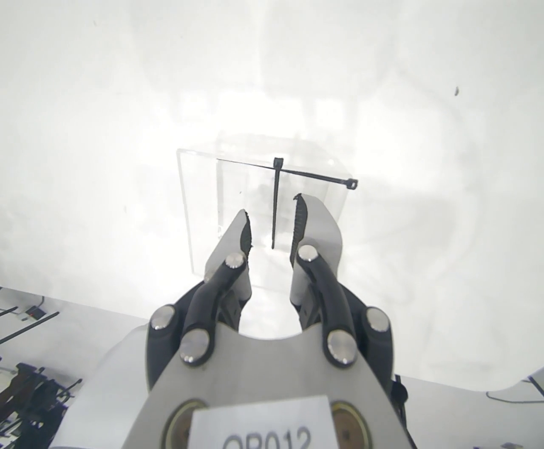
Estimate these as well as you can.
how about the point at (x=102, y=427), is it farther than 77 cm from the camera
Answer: No
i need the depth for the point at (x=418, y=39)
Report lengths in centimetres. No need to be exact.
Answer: Roughly 10 cm
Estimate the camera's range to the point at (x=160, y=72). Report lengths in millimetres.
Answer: Roughly 121 mm
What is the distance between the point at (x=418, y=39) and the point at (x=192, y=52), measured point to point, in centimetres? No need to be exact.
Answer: Roughly 12 cm
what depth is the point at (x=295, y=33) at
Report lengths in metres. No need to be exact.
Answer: Roughly 0.10 m
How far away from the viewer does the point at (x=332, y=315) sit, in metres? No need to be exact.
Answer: Roughly 0.06 m
